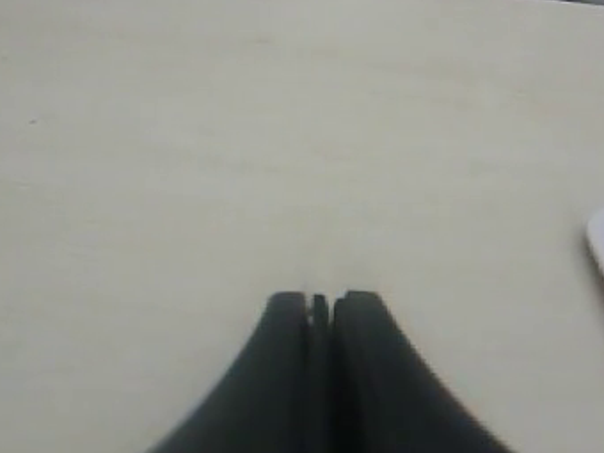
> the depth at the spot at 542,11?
66.1 cm or so.
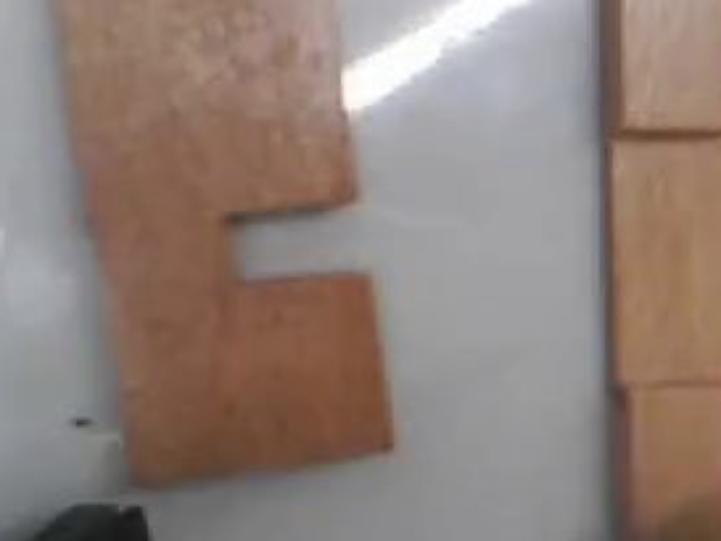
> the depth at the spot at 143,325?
12.6 cm or so.
